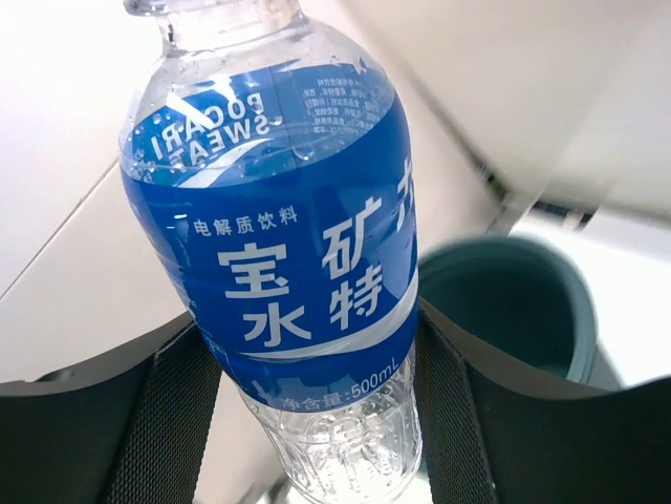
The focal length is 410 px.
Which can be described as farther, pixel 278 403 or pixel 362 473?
pixel 362 473

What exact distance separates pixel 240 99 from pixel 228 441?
786 millimetres

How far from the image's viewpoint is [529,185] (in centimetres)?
71.0

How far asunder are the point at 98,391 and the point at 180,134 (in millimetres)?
45

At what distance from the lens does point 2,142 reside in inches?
17.86

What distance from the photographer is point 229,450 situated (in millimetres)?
752

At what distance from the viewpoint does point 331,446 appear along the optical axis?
0.358 feet

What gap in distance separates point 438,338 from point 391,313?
0.062 feet

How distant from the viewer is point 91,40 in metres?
0.459

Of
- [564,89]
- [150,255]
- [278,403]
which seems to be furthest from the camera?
[150,255]

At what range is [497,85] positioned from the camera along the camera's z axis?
0.526m

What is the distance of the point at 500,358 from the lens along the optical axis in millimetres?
90

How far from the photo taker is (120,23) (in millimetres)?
464

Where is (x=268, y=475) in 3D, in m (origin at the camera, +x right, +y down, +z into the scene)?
(-0.133, 0.431, 0.812)

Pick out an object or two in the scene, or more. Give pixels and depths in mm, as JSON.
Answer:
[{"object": "bin", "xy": [509, 305], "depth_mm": 454}, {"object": "blue-label bottle", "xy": [289, 263], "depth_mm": 73}]

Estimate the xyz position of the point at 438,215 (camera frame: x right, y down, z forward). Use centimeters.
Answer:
(19.3, -8.0, 77.1)

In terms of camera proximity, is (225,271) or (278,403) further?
(278,403)
